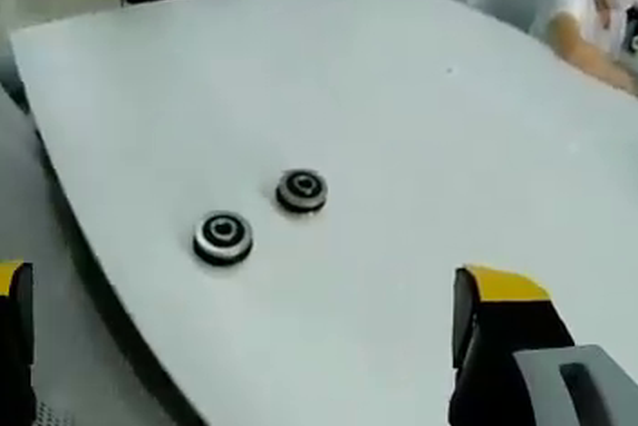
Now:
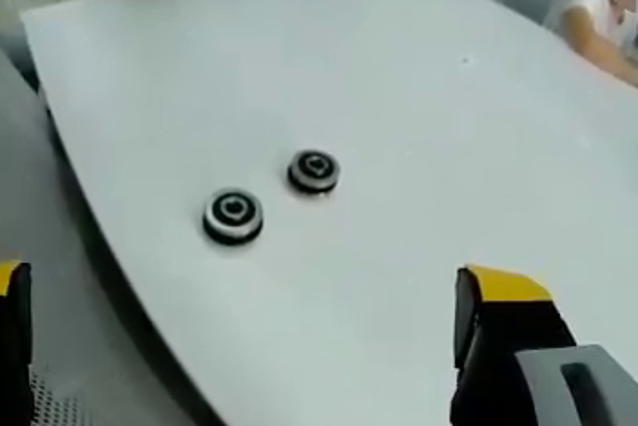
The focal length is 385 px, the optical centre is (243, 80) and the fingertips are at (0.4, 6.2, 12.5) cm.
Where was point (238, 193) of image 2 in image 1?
[227, 214]
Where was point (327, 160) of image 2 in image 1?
[315, 179]
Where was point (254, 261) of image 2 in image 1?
[245, 281]
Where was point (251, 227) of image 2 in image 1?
[241, 248]
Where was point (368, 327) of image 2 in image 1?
[361, 344]
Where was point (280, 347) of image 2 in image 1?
[271, 366]
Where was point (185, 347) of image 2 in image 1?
[177, 363]
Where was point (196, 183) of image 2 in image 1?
[185, 205]
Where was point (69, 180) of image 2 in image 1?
[60, 201]
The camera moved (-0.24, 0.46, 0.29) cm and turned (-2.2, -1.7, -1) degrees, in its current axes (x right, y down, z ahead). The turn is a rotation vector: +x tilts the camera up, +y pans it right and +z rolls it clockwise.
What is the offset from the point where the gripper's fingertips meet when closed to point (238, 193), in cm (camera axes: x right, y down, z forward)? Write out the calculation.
Same point in image 1: (227, 214)
Lens distortion: small
Without the rotation = (227, 214) rotated by (2.2, 1.7, 1) degrees = (236, 197)
Parallax in y = 197 - 193 = 4 px, too small to triangulate
Depth ≈ 27.6 cm
Right of the camera ≈ -0.4 cm
Down from the camera ≈ 8.3 cm
From the fingertips = (right, down, depth) - fingertips = (-0.4, 8.3, 27.6) - (0.4, 6.2, 12.5) = (-0.8, 2.1, 15.1) cm
Would the fingertips close on that exact spot? no
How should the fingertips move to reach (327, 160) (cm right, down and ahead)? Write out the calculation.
Same point in image 1: (315, 179)
Lens distortion: small
Without the rotation = (315, 179) rotated by (2.2, 1.7, 1) degrees = (325, 165)
Parallax in y = 165 - 160 = 5 px, too small to triangulate
Depth ≈ 31.5 cm
Right of the camera ≈ 7.0 cm
Down from the camera ≈ 6.7 cm
From the fingertips = (right, down, depth) - fingertips = (7.0, 6.7, 31.5) - (0.4, 6.2, 12.5) = (6.6, 0.5, 19.0) cm
Would the fingertips close on that exact spot? no
